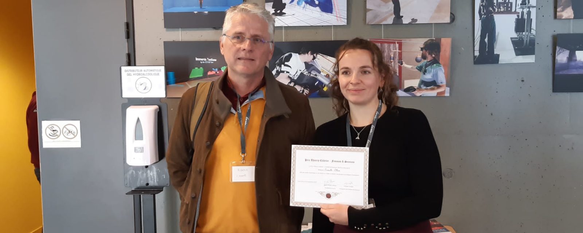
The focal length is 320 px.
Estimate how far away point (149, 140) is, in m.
2.090
